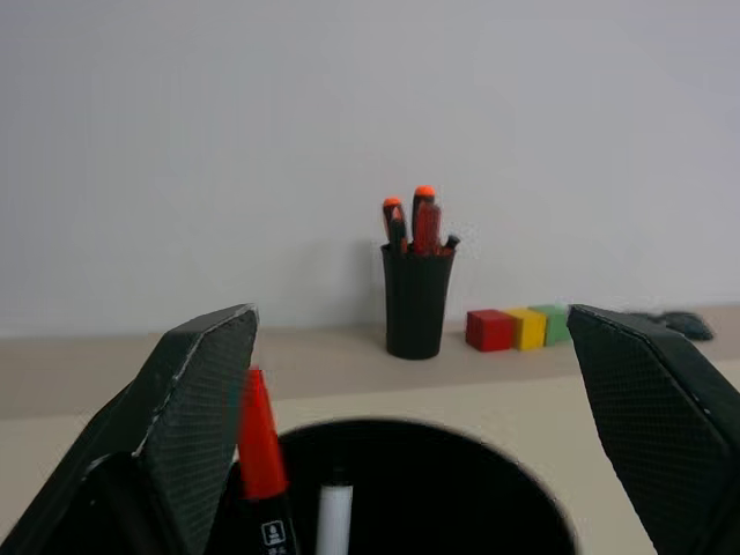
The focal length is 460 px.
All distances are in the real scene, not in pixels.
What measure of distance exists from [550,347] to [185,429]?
0.55 metres

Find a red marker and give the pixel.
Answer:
(260, 444)

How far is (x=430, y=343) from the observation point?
509 mm

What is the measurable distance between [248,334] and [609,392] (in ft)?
0.24

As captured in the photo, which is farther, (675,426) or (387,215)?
(387,215)

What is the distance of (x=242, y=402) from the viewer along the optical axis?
92mm

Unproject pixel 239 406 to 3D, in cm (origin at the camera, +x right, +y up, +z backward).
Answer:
(-2.6, -2.5, -9.1)

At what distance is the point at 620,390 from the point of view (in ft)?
0.26

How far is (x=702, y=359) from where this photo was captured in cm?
6.9

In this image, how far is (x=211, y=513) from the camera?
0.07m

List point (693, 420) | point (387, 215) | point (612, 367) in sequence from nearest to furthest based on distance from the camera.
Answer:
point (693, 420)
point (612, 367)
point (387, 215)

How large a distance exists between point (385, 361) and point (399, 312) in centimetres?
5.5

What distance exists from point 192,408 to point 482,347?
49.2cm

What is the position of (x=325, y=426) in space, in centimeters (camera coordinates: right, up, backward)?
(-1.6, -5.4, -16.9)

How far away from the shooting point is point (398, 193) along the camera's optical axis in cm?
57.2

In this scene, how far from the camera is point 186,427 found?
2.59 inches

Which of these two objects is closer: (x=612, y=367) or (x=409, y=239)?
(x=612, y=367)

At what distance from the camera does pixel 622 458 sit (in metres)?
0.08

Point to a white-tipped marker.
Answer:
(333,513)
